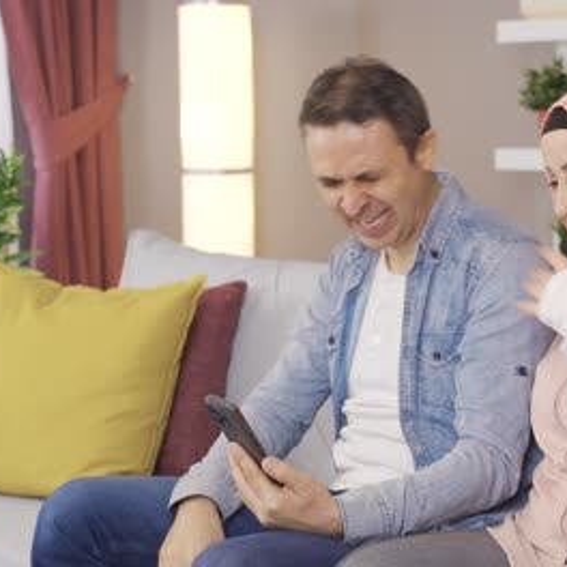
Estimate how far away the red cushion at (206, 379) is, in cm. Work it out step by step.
Edge pixels: (227, 282), (179, 476)
Actual span: about 36.6 cm
Apparent span = sqrt((227 - 179)^2 + (476 - 282)^2) = 200 px
Focal length: about 1730 px
Distance from the camera = focal length * actual span / apparent span = 1730 * 36.6 / 200 = 316.6 cm
